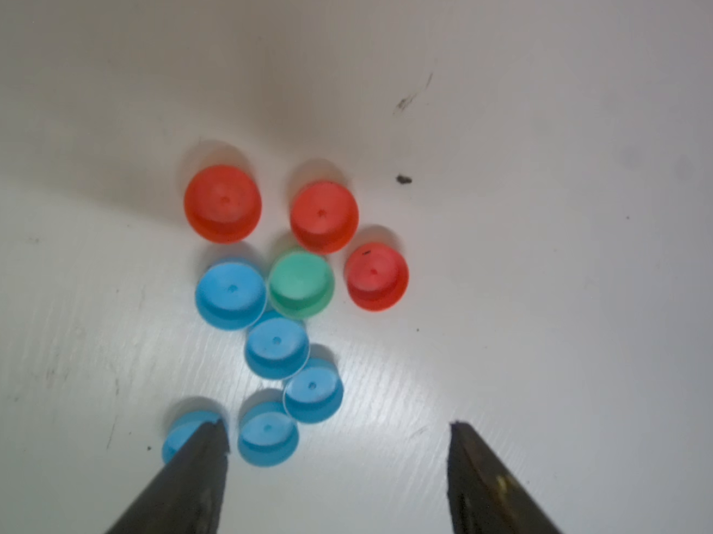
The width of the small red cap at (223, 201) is three centimetres.
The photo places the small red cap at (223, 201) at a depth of thirteen centimetres.
